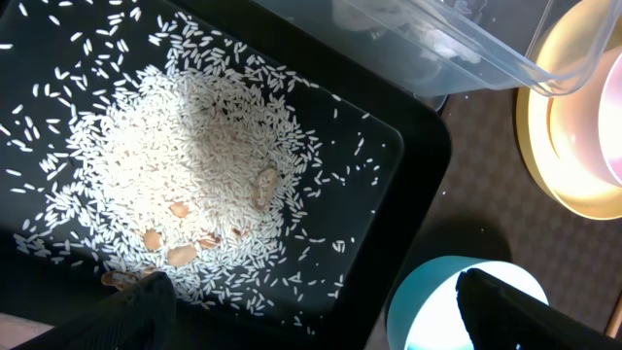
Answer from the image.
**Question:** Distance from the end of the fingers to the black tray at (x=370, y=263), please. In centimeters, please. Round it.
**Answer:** 14 cm

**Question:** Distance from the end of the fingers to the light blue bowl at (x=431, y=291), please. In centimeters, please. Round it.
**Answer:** 15 cm

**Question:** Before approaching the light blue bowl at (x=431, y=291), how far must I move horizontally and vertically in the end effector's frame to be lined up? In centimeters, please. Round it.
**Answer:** right: 8 cm / down: 9 cm

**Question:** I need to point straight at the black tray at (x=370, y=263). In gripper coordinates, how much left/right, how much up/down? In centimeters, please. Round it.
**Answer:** right: 4 cm / down: 8 cm

